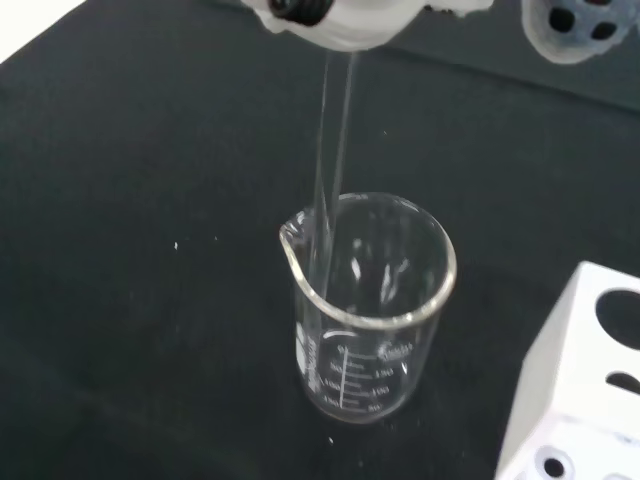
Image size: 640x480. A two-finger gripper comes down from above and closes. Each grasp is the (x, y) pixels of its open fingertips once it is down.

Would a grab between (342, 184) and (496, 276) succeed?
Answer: No

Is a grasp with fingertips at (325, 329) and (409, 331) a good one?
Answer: No

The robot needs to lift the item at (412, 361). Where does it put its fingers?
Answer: [[259, 277], [463, 306]]

